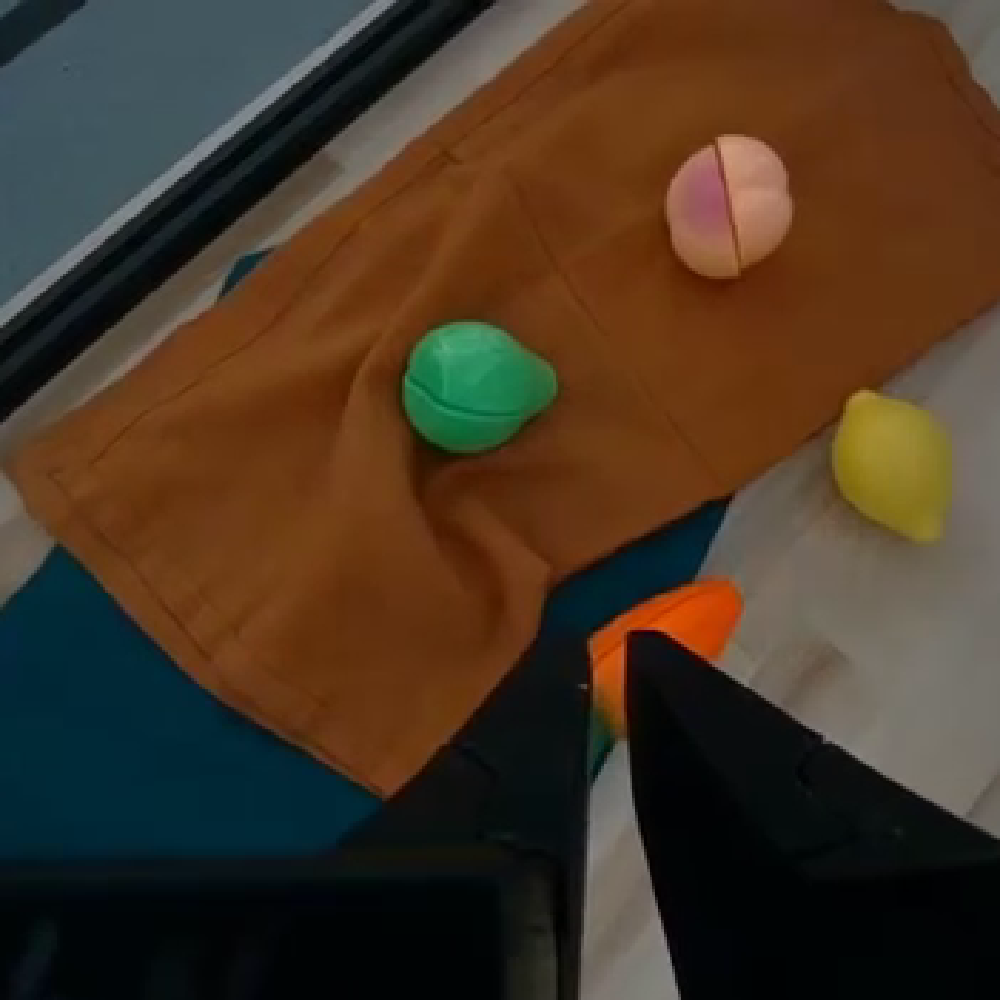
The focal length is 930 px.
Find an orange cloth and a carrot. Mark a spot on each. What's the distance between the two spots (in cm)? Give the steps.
Orange cloth: pixel (605, 300), depth ≈ 39.2 cm
Carrot: pixel (699, 611), depth ≈ 33.5 cm
Offset in the image plane ≈ 13.0 cm
Depth offset = 39.2 − 33.5 = 5.7 cm
Distance = √(offset in the image plane² + depth offset²) = √(13.0² + 5.7²) = 14.2 cm
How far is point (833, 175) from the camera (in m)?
0.416
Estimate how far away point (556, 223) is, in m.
0.392
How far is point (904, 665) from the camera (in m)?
0.365
